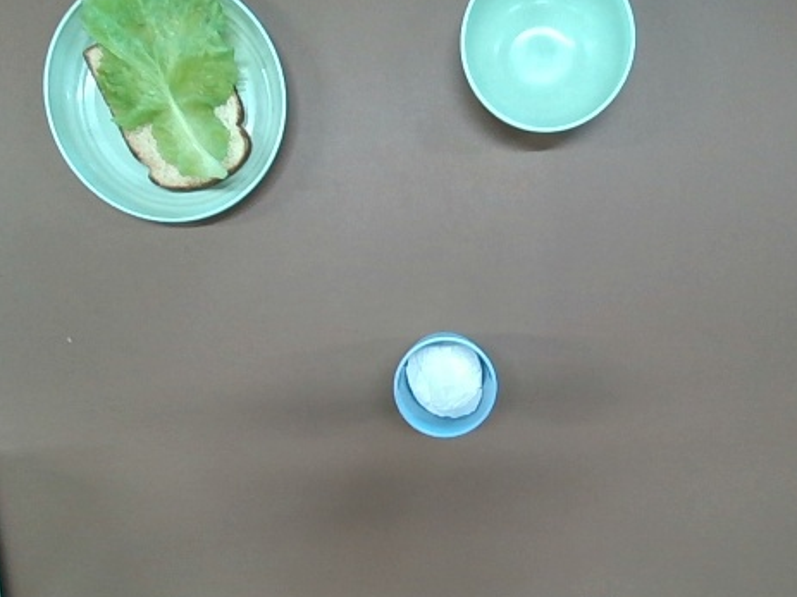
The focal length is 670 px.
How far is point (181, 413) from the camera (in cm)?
62.1
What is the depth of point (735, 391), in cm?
61.6
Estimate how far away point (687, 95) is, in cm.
56.9
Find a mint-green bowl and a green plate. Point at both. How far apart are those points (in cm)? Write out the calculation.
Mint-green bowl: at (548, 26), depth ≈ 54.6 cm
Green plate: at (95, 152), depth ≈ 56.7 cm
Difference in the image plane ≈ 39.6 cm
Depth difference = 56.7 - 54.6 = 2.1 cm
Total distance = sqrt(difference in the image plane^2 + depth difference^2) = sqrt(39.6^2 + 2.1^2) = 39.7 cm
